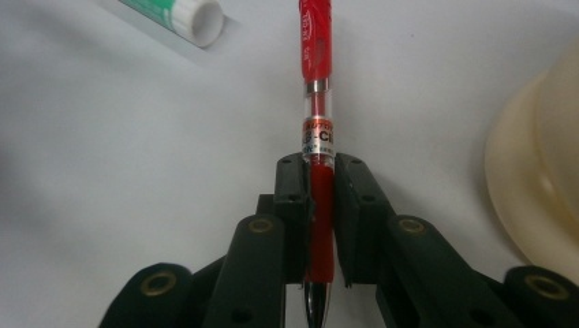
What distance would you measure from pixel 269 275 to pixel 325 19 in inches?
3.63

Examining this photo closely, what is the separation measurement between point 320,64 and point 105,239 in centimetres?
12.4

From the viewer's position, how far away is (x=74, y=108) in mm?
166

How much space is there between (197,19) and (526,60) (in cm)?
16.9

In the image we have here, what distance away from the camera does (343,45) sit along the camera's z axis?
162 mm

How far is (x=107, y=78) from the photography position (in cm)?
17.1

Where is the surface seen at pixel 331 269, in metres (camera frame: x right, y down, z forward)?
(0.012, 0.030, 0.084)

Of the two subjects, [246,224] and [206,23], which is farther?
[206,23]

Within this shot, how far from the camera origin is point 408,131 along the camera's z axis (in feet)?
0.463

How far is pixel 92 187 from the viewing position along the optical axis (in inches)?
5.83

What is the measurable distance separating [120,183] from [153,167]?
1.8 centimetres

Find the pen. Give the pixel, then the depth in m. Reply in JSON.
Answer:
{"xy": [317, 103], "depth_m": 0.096}

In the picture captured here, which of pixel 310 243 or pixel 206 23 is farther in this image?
pixel 206 23

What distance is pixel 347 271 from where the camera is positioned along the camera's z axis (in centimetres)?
7.9

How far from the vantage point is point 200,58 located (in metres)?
0.169

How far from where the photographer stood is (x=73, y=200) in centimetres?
14.7

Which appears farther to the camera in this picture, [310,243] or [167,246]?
[167,246]

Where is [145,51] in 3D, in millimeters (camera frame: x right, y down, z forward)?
(-85, -67, 175)
